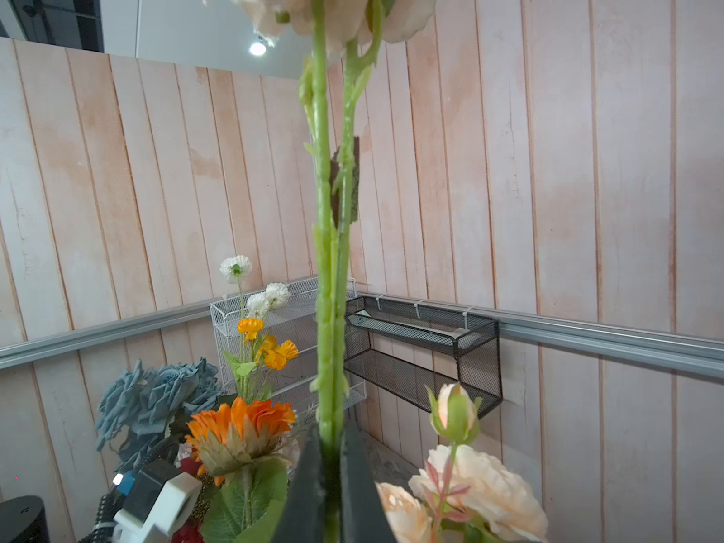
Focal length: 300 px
Q1. The spot at (600, 308) — depth? In millimeters, please. Answer in JSON.
A1. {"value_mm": 457}

Q2. The spot at (9, 140) — depth? In millimeters, please. Answer in JSON.
A2. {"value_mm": 451}

Q3. The spot at (436, 376) — depth? In millimeters, please. Answer in JSON.
A3. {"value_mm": 690}

Q4. The spot at (208, 123) — depth? In millimeters, please. Answer in JSON.
A4. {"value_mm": 659}

Q5. The spot at (213, 155) — depth? In millimeters, please. Answer in JSON.
A5. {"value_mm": 669}

Q6. The spot at (249, 454) — depth? In millimeters, please. Answer in JSON.
A6. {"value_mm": 226}

